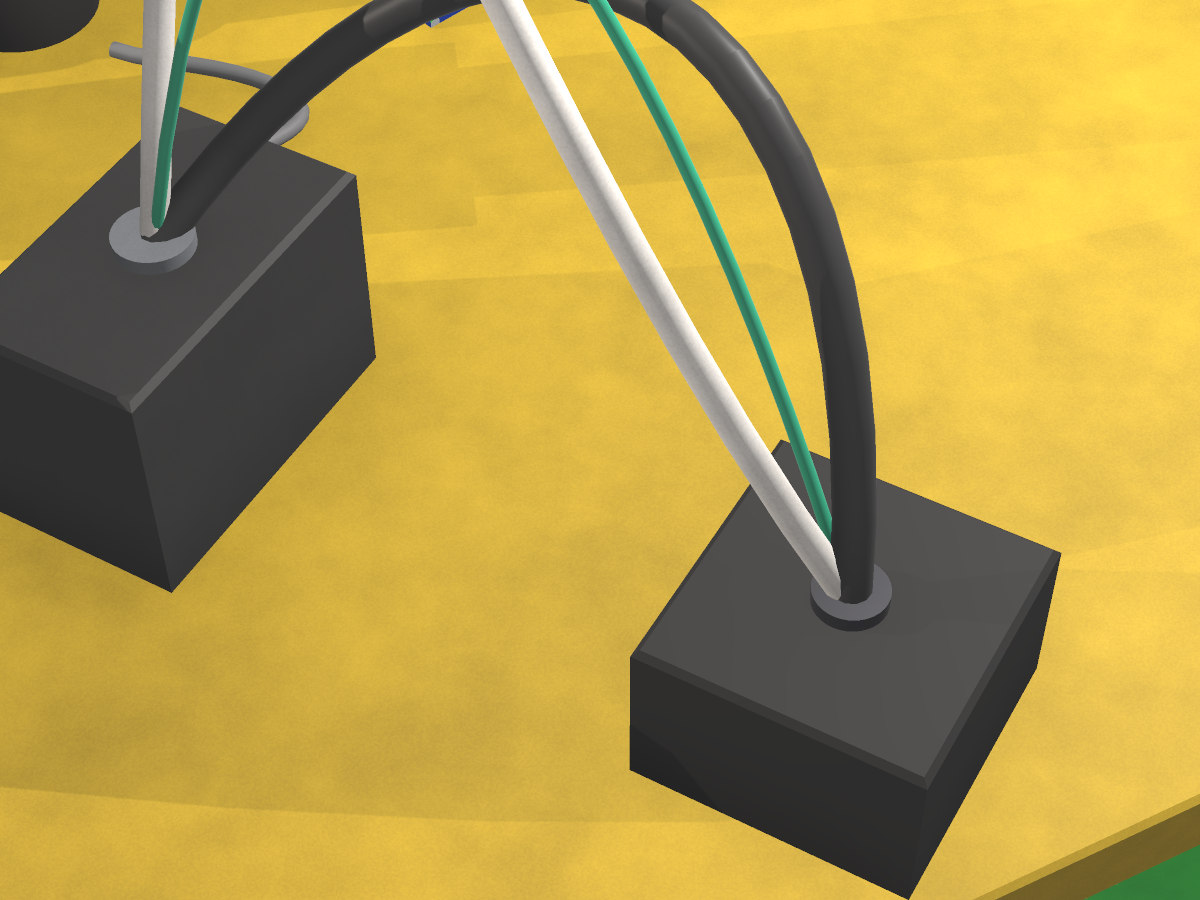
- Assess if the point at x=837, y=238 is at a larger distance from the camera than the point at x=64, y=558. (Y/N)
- N
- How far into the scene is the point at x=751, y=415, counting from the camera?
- 809 mm
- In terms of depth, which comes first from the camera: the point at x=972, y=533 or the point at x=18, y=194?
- The point at x=972, y=533
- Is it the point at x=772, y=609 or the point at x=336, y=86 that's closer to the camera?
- The point at x=772, y=609
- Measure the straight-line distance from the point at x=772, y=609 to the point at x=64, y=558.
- 238 mm
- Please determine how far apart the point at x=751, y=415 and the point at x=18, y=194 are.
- 287 mm
